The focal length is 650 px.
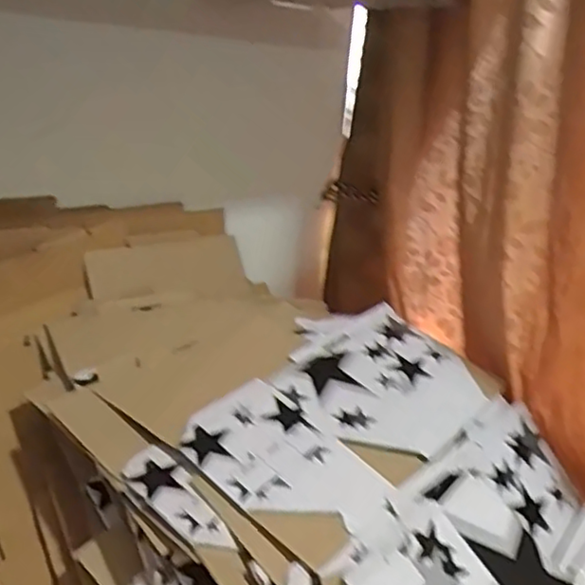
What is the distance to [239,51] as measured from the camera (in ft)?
3.170

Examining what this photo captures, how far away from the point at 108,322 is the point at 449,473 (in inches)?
19.42

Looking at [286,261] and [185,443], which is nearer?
[185,443]

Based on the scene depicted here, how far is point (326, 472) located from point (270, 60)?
653 mm

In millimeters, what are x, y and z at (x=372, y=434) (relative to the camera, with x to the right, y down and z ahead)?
(87, 154, 734)

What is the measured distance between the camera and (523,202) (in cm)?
79.2

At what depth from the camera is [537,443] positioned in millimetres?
813

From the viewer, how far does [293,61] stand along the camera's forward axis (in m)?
1.051

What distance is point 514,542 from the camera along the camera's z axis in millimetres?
668

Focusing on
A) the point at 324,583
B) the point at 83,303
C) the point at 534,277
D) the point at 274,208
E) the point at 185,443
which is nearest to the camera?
the point at 324,583

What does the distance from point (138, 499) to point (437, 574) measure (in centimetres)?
28.4

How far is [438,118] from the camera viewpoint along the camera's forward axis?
3.175 ft

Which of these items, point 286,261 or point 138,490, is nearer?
point 138,490

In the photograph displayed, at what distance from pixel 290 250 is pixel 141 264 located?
29.6 centimetres

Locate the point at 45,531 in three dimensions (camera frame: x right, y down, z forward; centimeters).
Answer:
(-26.9, 25.7, 72.9)

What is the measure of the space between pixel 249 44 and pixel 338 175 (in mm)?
301

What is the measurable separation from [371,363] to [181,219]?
15.34 inches

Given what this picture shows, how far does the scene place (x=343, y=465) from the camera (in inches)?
27.07

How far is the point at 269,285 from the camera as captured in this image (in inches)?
45.81

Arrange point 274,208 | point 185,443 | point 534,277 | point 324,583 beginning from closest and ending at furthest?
point 324,583, point 185,443, point 534,277, point 274,208

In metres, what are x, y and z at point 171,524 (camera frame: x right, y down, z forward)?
(-0.110, 0.208, 0.610)

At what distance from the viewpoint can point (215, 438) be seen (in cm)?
67.7

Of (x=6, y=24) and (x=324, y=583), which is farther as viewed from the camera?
(x=6, y=24)
